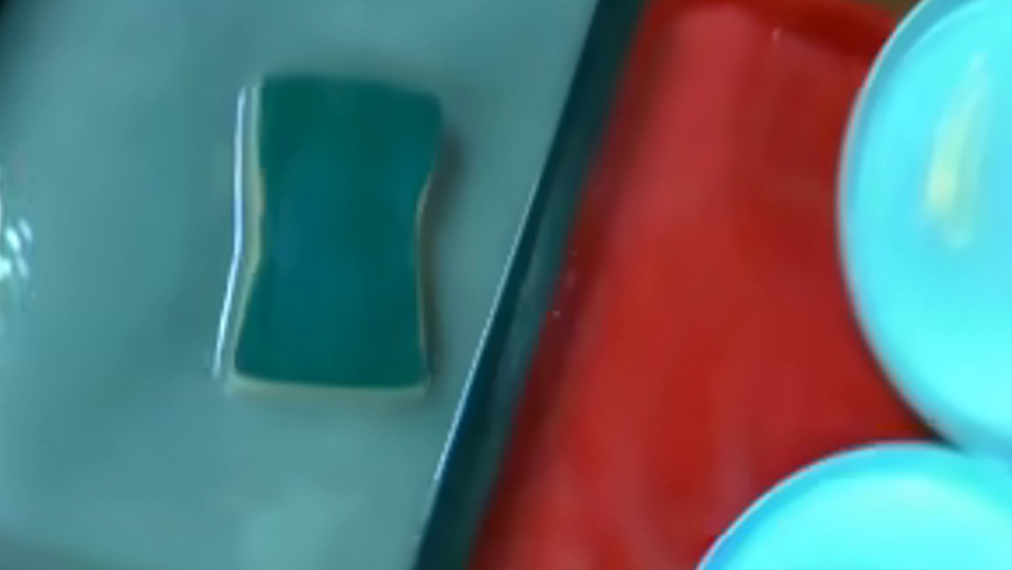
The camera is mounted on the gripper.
Prompt: Which side of the image, right or left, is nearer to the green sponge?
Response: Left

Prompt: Facing the same way as the lens, would the red tray at pixel (709, 379) be off to your left or right?
Response: Right

Prompt: To drag the green sponge away from the centre of the photo, which way should it be pulled, left or right?
Response: Left

